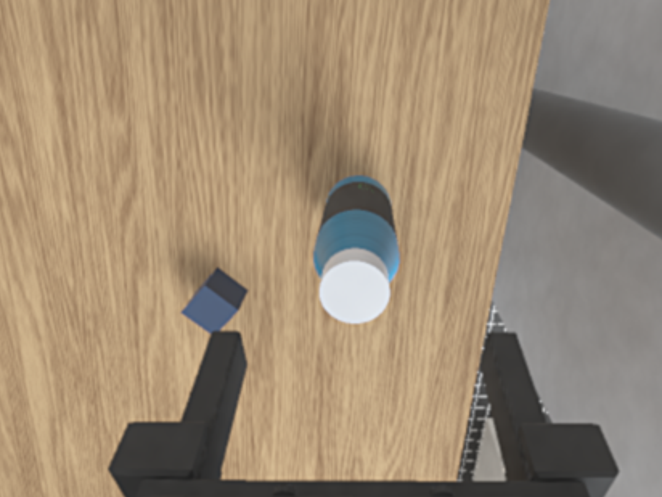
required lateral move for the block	left
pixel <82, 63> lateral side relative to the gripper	left
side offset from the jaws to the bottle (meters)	left by 0.004
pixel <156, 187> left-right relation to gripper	left
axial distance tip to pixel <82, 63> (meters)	0.179
